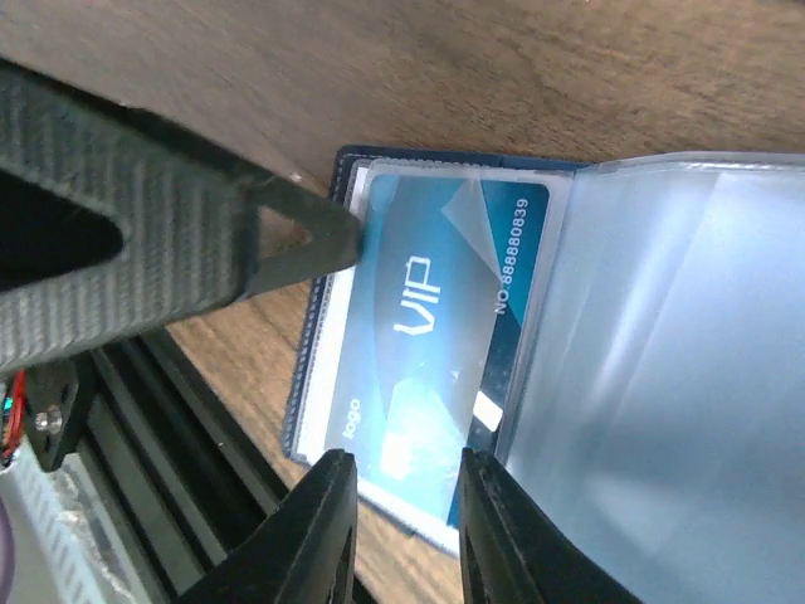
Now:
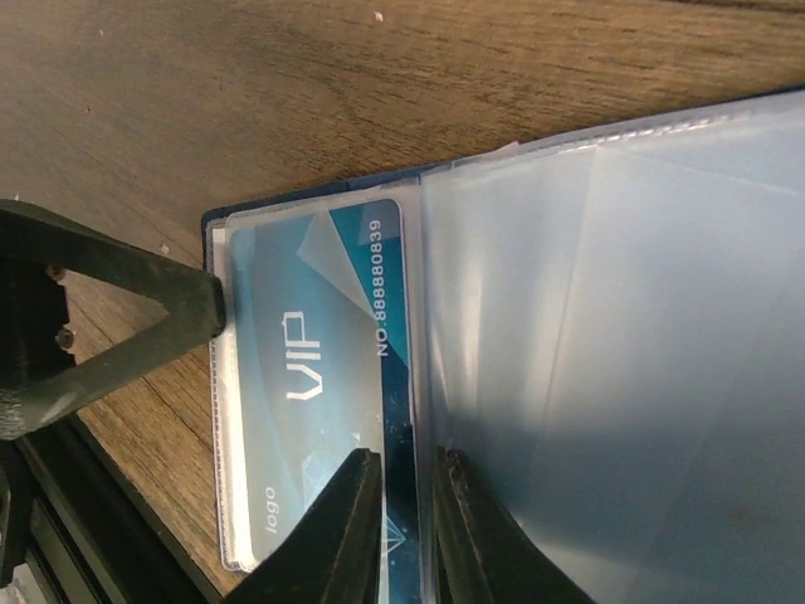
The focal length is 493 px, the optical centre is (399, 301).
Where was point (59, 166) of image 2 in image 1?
[181, 81]
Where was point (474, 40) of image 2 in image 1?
[685, 34]
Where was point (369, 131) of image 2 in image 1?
[553, 100]
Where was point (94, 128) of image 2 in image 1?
[231, 51]
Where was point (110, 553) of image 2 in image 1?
[175, 453]
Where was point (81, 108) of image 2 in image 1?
[218, 29]
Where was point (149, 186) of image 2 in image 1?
[287, 115]
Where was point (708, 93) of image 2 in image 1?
out of view
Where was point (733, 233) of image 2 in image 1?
out of view
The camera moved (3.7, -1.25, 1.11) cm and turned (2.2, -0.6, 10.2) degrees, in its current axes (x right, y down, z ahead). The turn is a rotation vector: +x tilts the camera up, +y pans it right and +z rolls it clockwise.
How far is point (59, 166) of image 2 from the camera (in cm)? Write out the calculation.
Same point in image 1: (181, 81)
Lens distortion: small
Without the rotation = (181, 81) rotated by (-2.2, 0.6, -10.2) degrees = (157, 145)
Parallax in x = 157 − 59 = 98 px
Pixels from centre = 157 − 399 = -242 px
Depth = (focal length × move right − pixels from centre × move ahead) / parallax = (493 × 3.7 − (-242) × 1.11) / 98 = (1824.1 − (-268.62)) / 98 = 2092.72 / 98 = 21.4 cm
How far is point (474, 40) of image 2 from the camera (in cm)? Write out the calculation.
Same point in image 1: (685, 34)
Lens distortion: small
Without the rotation = (685, 34) rotated by (-2.2, 0.6, -10.2) degrees = (636, 11)
Parallax in x = 636 − 474 = 162 px
Pixels from centre = 636 − 399 = 237 px
Depth = (focal length × move right − pixels from centre × move ahead) / parallax = (493 × 3.7 − 237 × 1.11) / 162 = (1824.1 − 263.07) / 162 = 1561.03 / 162 = 9.6 cm
